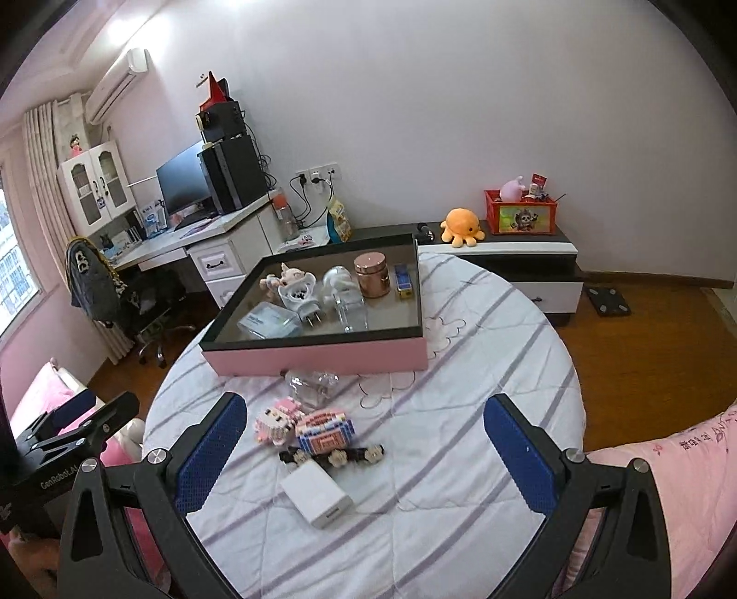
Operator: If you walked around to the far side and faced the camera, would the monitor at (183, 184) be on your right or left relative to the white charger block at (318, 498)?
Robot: Right
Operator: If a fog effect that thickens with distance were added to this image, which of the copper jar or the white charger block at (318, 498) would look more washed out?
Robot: The copper jar
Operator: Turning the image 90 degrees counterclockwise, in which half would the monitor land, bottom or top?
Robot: Bottom
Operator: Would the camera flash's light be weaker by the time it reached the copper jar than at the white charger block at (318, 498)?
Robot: Yes
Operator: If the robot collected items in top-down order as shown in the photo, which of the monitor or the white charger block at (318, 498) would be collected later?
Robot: The white charger block
